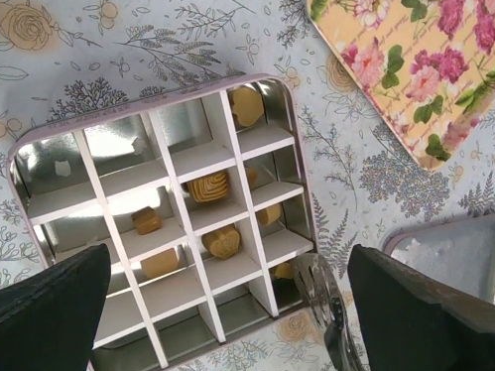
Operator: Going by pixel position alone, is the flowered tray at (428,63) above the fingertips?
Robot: Yes.
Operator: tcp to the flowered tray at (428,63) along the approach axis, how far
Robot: 258 millimetres or so.
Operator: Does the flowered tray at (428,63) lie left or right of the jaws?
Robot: I'm going with right.
